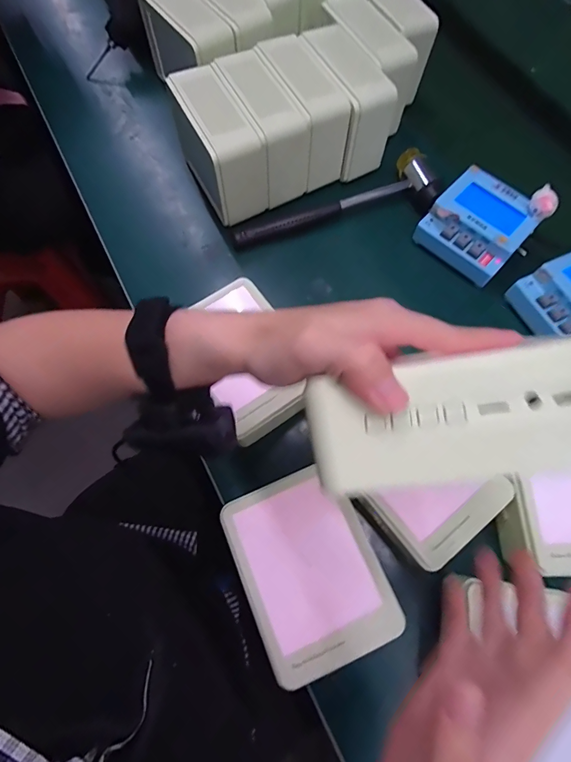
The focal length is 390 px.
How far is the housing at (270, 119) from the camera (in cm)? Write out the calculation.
Edges: (245, 51), (301, 195)
Actual size ≈ 18.2 cm
Size in pixels = sqrt((301 - 245)^2 + (195 - 51)^2) = 155 px
Depth = focal length * actual size / size in pixels = 390 * 18.2 / 155 = 45.8 cm
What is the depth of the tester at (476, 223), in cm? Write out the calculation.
Edges: (508, 185), (445, 263)
Actual size ≈ 11.3 cm
Size in pixels = sqrt((508 - 445)^2 + (263 - 185)^2) = 100 px
Depth = focal length * actual size / size in pixels = 390 * 11.3 / 100 = 44.1 cm
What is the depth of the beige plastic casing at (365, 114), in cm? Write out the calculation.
Edges: (337, 23), (376, 169)
Actual size ≈ 18.2 cm
Size in pixels = sqrt((376 - 337)^2 + (169 - 23)^2) = 151 px
Depth = focal length * actual size / size in pixels = 390 * 18.2 / 151 = 47.0 cm
